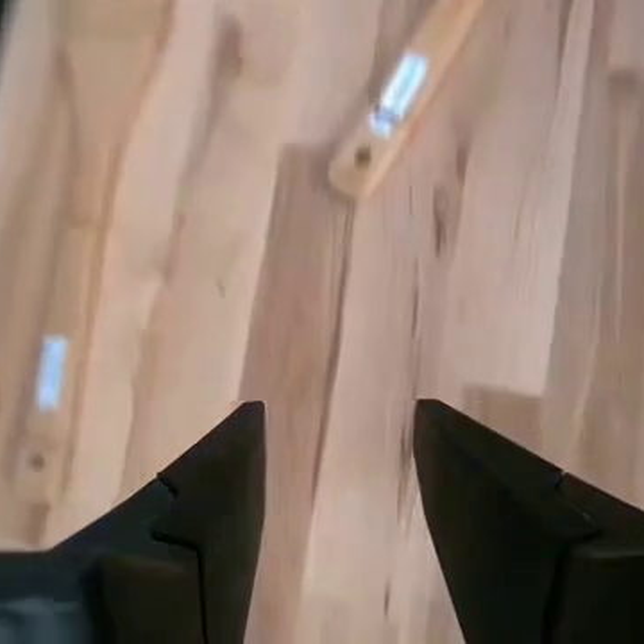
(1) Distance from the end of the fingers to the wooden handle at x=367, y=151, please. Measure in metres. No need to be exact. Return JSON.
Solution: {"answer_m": 0.18}
